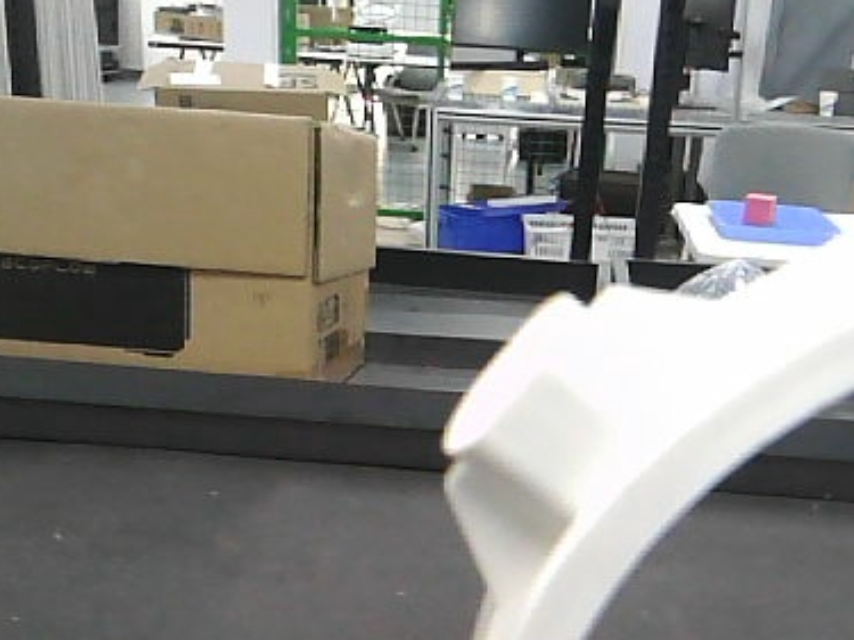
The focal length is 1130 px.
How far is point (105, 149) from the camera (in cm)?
91.8
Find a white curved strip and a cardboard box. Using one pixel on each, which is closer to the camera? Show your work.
White curved strip: pixel (634, 397), depth ≈ 8.4 cm
Cardboard box: pixel (228, 219), depth ≈ 93.8 cm
Compare the depths: 8.4 < 93.8
Answer: white curved strip
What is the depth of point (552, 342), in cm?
9.0
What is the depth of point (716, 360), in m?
0.083
